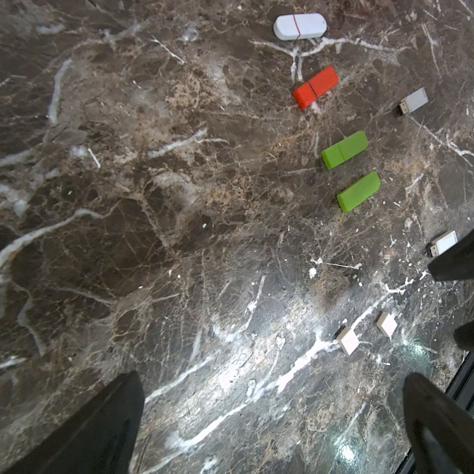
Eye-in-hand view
Would the hand remain short of the red drive at 324,81 following a 0.3 metres forward move along its axis? True or false? false
How do I reposition the tool tip sideways and up or down so it's aimed at the red drive at 324,81 in m? Answer in a sentence. The end effector points straight at the red drive at 324,81 after shifting 0.05 metres right and 0.10 metres up.
